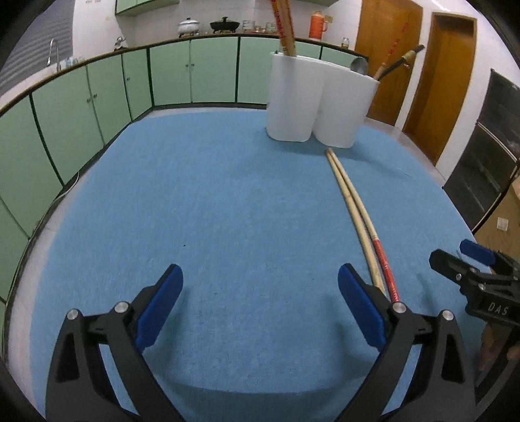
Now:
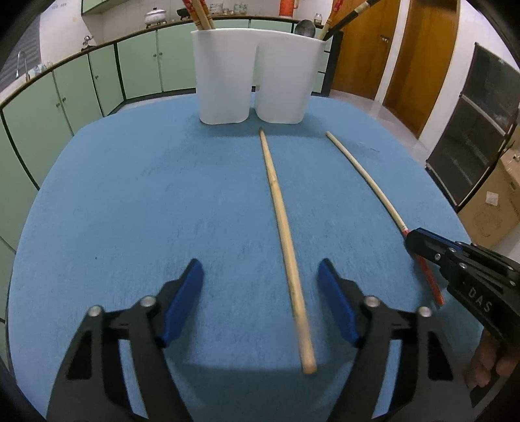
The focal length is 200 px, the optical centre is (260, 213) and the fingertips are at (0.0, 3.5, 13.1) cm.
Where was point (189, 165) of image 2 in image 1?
[269, 173]
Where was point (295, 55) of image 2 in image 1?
[355, 90]
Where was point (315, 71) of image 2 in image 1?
[368, 105]
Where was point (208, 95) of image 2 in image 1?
[280, 114]
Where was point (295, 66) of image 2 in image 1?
[354, 100]
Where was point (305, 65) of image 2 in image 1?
[362, 100]
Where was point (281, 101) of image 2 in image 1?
[339, 128]
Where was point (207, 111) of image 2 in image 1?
[277, 128]
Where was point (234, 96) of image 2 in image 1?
[302, 118]
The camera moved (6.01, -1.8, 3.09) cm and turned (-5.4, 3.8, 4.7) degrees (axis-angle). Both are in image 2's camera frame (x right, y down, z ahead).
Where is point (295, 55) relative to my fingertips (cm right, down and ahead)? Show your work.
Same point in image 1: (355, 90)
Lens distortion: too large to triangulate
Depth by eye: about 16.9 cm
Right of the camera: about 3.9 cm
Down from the camera: about -17.6 cm
From the fingertips = (right, down, depth) - fingertips = (3.9, -17.6, 16.9) - (0.0, 3.5, 13.1) = (3.9, -21.1, 3.8) cm
If I closed now, would that point be between the fingertips? no
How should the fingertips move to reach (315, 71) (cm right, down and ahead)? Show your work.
Same point in image 1: (368, 105)
Lens distortion: too large to triangulate
Depth by eye: about 19.5 cm
Right of the camera: about 6.7 cm
Down from the camera: about -17.6 cm
From the fingertips = (right, down, depth) - fingertips = (6.7, -17.6, 19.5) - (0.0, 3.5, 13.1) = (6.7, -21.1, 6.4) cm
If I closed now, would that point be between the fingertips? no
